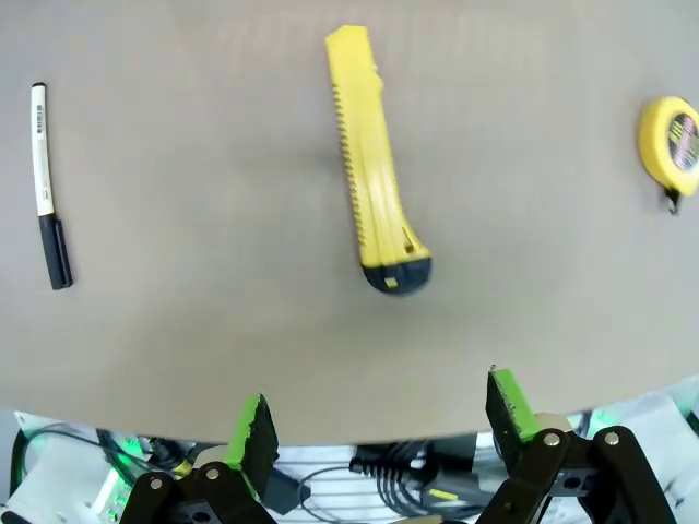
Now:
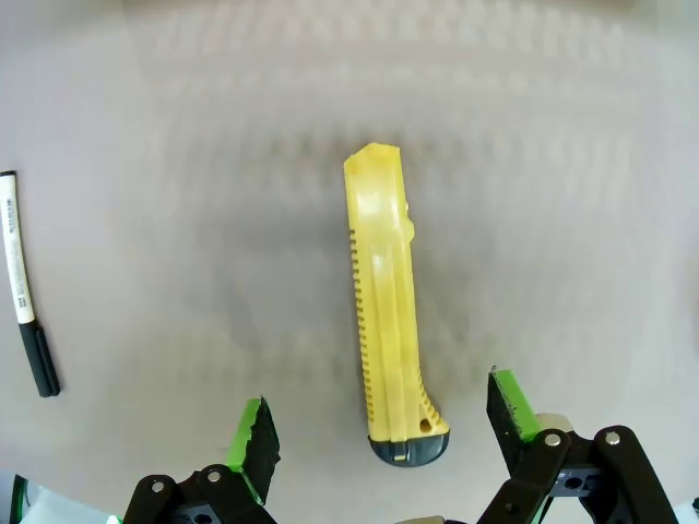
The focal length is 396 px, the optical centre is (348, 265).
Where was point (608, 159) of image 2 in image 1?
[532, 35]
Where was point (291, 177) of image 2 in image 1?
[286, 55]
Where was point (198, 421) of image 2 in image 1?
[206, 284]
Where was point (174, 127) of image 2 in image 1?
[193, 29]
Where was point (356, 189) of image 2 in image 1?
[336, 57]
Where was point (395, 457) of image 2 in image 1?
[387, 281]
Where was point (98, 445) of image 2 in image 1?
[107, 340]
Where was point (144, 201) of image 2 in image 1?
[167, 87]
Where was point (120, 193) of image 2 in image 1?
[145, 84]
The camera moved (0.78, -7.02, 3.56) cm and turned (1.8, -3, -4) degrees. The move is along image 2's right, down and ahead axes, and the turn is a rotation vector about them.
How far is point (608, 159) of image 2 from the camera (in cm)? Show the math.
In image 1: (532, 35)
Lens distortion: too large to triangulate
Depth by eye ≈ 14.2 cm
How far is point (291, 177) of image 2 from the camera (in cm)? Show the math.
In image 1: (286, 55)
Lens distortion: too large to triangulate
Depth by eye ≈ 15.4 cm
